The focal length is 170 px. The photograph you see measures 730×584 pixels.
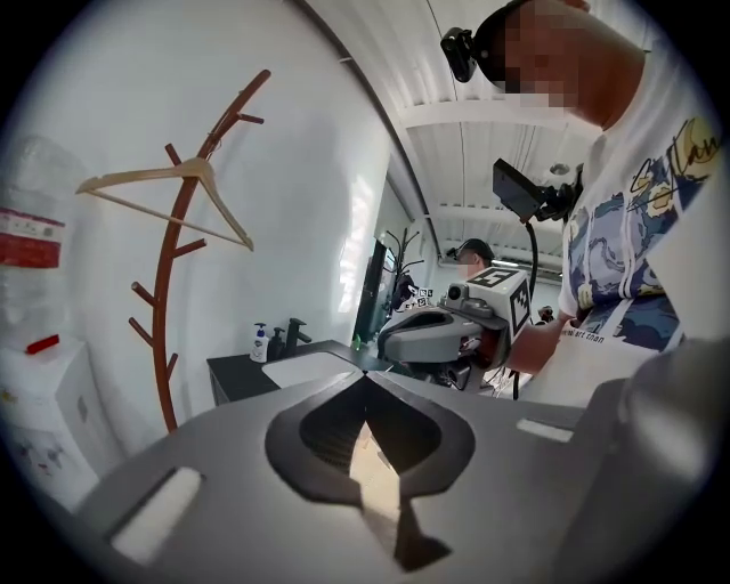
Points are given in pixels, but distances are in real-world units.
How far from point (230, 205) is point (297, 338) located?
675 millimetres

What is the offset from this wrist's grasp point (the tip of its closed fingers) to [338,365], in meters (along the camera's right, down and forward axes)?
(-0.139, 0.335, 0.738)

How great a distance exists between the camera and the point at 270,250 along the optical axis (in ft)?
2.35

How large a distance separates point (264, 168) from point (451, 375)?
0.91m

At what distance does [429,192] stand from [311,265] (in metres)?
2.20

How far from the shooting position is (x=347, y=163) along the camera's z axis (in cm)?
99.6

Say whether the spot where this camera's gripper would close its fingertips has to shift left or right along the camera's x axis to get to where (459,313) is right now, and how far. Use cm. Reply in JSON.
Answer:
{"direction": "right", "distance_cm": 10.3}

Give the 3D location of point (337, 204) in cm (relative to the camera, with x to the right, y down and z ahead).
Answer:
(-16.6, -54.4, 101.3)

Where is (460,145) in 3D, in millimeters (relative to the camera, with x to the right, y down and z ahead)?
(1013, -1528, 1346)

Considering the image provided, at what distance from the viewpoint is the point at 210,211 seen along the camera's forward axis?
465 millimetres

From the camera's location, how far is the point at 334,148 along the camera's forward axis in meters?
0.87

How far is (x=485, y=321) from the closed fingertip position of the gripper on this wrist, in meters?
0.13

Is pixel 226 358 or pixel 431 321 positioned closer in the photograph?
pixel 431 321

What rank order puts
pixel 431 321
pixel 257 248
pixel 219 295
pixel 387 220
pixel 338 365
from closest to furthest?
pixel 431 321 < pixel 219 295 < pixel 257 248 < pixel 338 365 < pixel 387 220

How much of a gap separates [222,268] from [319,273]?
1.768ft

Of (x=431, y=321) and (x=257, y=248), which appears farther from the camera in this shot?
(x=257, y=248)

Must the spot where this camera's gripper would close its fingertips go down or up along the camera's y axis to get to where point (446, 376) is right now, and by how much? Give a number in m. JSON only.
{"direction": "down", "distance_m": 0.044}

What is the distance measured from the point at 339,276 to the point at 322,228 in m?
0.35

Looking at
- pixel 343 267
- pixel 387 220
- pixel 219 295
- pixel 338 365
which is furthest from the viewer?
pixel 387 220

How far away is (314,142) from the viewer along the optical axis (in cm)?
74.2

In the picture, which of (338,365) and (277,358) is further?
(338,365)

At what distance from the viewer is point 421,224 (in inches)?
112.43

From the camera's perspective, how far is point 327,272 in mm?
1071

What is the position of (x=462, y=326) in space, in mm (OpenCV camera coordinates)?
(98, 36, 156)

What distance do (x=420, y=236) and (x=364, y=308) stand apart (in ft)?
5.85

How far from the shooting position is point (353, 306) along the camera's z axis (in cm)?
139.5

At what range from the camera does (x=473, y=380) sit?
16.8 cm
